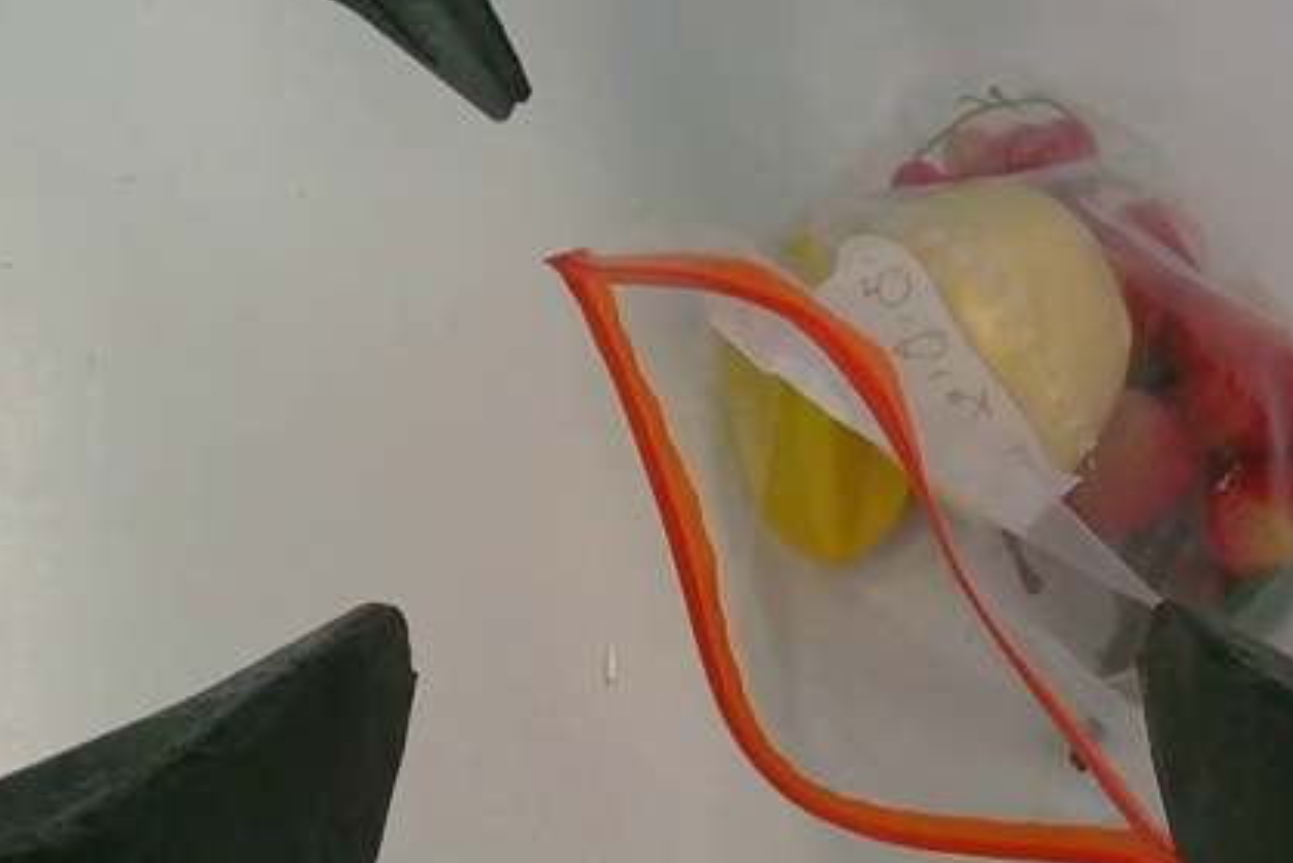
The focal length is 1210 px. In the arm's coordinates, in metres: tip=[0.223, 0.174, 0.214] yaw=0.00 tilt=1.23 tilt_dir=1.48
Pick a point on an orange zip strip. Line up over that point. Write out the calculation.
Orange zip strip: pixel (1139, 852)
Spot straight below the gripper: (596, 785)
Offset right in the image ≈ 0.107 m
Offset up in the image ≈ -0.022 m
Image right, in the arm's axes = (cos(yaw), sin(yaw)) = (cos(0.00), sin(0.00)) = (1.000, 0.000)
Image up, in the arm's axes = (-sin(yaw), cos(yaw)) = (0.000, 1.000)
Move = offset right × image right + offset up × image up = 0.107 × (1.000, 0.000) + (-0.022) × (0.000, 1.000) = (0.107, -0.022) m
Goal = tip + move = (0.223, 0.174) + (0.107, -0.022) = (0.330, 0.152) m
Length of the move = √(0.107² + (-0.022)²) = 0.109 m
Lined up to begin with (within 0.02 m)? 0.109 ≥ 0.02, so no
